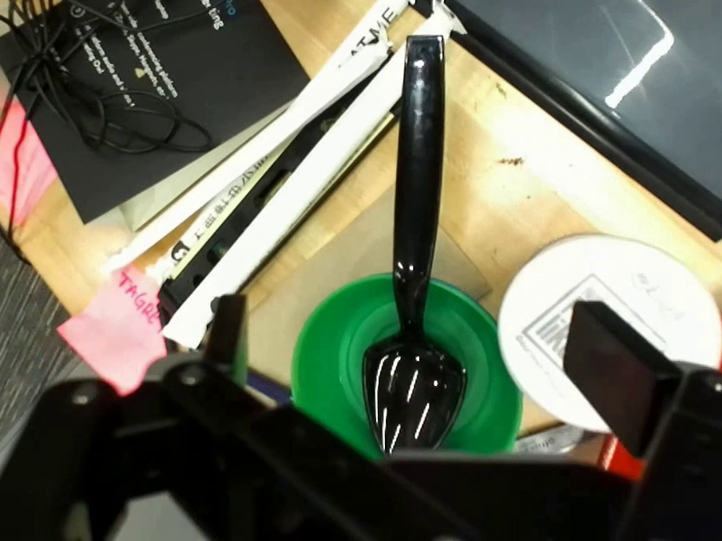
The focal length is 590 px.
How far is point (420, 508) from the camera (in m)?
0.072
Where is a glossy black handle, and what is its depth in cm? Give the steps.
Location: (420, 136)
Edges: (410, 332), (427, 36)
Apparent span = √((427 - 410)² + (332 - 36)²) = 296 px
Actual span ≈ 14.5 cm
Depth = focal length · actual span / apparent span = 590 · 14.5 / 296 = 28.9 cm
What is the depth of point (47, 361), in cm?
174.7
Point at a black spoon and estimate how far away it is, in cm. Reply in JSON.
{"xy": [414, 376], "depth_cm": 31.2}
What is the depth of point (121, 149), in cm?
37.3
